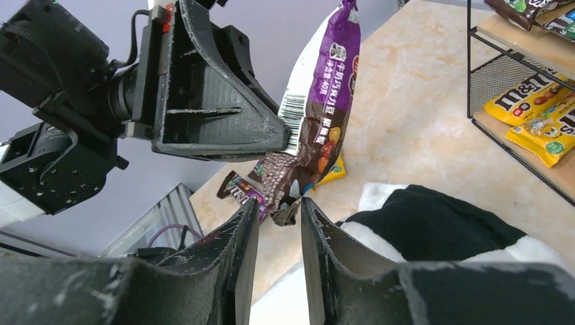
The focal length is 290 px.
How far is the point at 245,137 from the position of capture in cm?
16.1

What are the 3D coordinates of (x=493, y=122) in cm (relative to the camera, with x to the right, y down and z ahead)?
(29.5, -6.0, 41.5)

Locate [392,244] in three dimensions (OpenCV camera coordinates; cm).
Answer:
(9.4, 7.1, 26.2)

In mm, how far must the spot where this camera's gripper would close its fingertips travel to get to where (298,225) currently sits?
357

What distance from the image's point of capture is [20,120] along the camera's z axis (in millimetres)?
498

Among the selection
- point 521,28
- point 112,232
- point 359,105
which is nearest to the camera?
point 521,28

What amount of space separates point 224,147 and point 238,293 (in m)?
0.10

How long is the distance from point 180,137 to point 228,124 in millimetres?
36

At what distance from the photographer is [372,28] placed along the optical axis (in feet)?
2.42

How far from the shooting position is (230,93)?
0.559 ft

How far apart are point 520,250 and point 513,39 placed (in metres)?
0.21

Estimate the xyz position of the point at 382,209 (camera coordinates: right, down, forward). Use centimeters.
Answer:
(10.4, 5.0, 32.3)

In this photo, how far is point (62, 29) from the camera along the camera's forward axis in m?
0.20

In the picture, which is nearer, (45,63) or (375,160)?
(45,63)

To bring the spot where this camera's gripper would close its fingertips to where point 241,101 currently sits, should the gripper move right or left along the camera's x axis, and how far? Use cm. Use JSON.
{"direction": "left", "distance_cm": 2.2}

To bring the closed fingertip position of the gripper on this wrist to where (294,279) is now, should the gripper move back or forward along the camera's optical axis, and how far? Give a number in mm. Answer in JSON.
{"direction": "forward", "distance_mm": 139}

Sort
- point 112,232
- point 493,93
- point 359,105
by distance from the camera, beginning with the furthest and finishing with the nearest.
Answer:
1. point 112,232
2. point 359,105
3. point 493,93

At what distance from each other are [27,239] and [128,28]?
1.601 ft

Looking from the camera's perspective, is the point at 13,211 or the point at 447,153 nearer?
the point at 13,211

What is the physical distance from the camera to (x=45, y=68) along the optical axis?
203 mm

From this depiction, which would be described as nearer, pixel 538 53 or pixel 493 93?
pixel 538 53

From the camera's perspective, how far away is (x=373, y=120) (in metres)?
0.54

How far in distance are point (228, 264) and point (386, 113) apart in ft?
1.70

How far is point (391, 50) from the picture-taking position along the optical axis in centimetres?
62.2

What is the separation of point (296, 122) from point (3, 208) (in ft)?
0.86

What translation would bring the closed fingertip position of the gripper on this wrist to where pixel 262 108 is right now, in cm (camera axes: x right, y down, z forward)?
(-0.9, -5.0, 0.8)

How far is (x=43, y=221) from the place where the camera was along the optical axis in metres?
0.61
